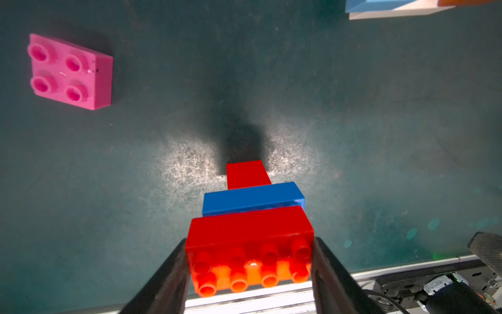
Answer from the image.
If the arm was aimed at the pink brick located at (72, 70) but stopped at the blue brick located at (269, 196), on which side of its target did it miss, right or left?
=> Right
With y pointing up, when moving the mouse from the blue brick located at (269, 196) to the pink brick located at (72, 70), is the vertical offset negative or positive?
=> Positive
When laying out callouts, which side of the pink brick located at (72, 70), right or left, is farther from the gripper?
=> Left
